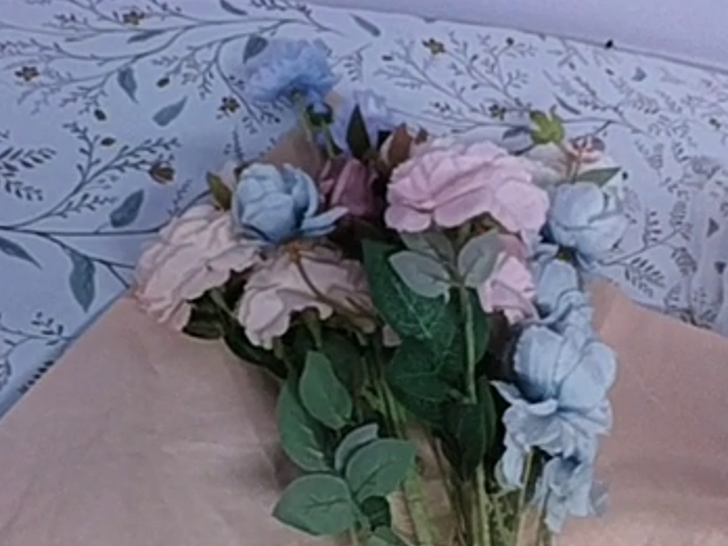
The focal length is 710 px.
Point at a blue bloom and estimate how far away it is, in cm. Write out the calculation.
Pixel: (275, 203)
Edges: (288, 166), (288, 239)
Size in the image = 239 − 166 = 73 px
Real size ≈ 3.6 cm
Depth = focal length × real size ÷ size in the image = 710 × 3.6 ÷ 73 = 35.0 cm
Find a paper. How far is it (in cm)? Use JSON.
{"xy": [103, 528], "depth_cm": 32.8}
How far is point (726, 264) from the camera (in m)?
0.51
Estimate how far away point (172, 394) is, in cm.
37.2
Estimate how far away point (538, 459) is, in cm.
34.5
